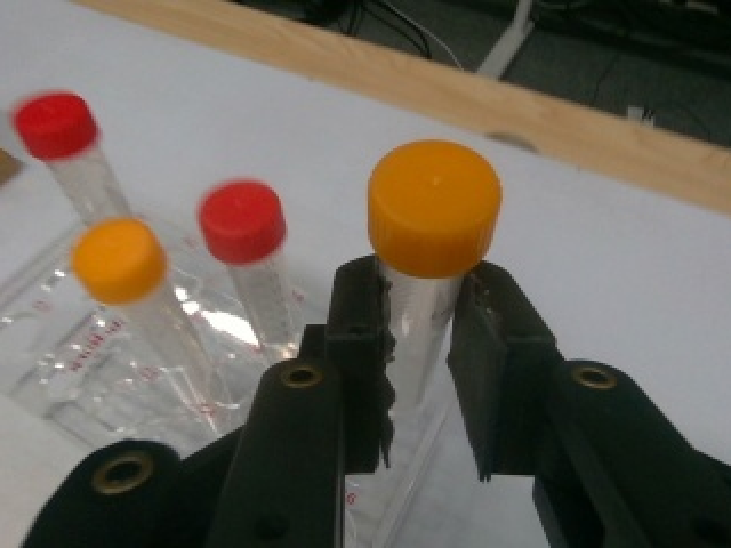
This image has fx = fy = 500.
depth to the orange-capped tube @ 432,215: 6.1 cm
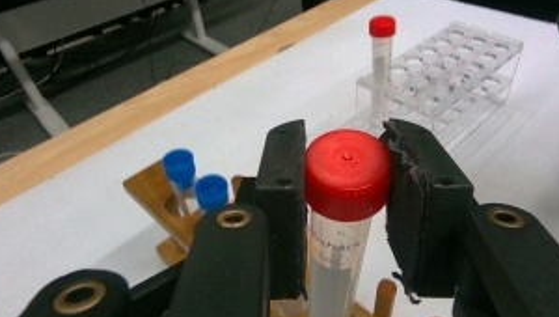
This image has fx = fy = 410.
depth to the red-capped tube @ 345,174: 8.2 cm
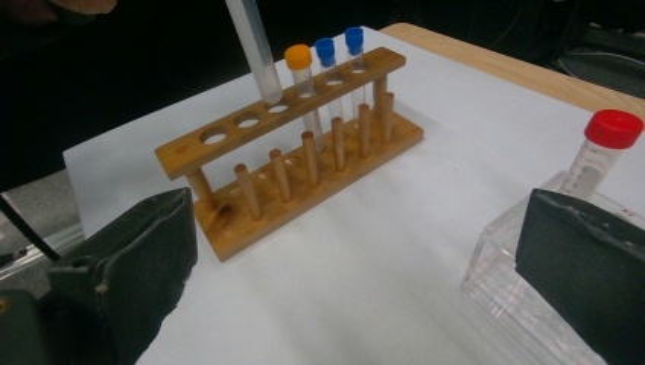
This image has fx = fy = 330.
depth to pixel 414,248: 26.9 cm
